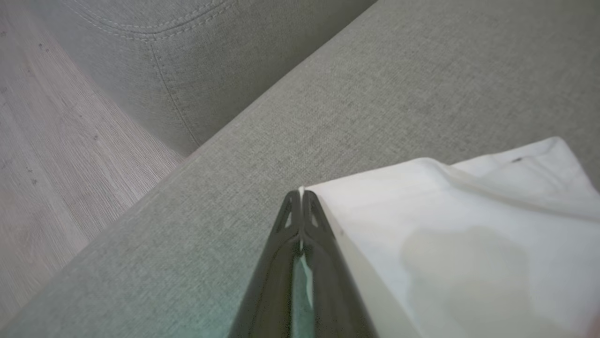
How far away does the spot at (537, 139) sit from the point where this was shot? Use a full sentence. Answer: Measured from the camera, the spot at (537, 139) is 10.7 cm away.
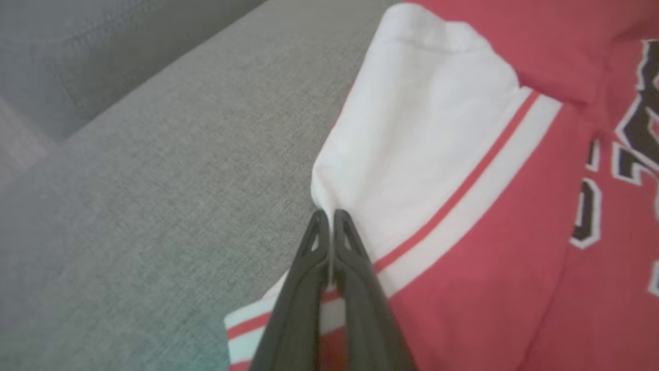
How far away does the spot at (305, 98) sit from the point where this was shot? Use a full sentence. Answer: Measured from the camera, the spot at (305, 98) is 14.4 cm away.
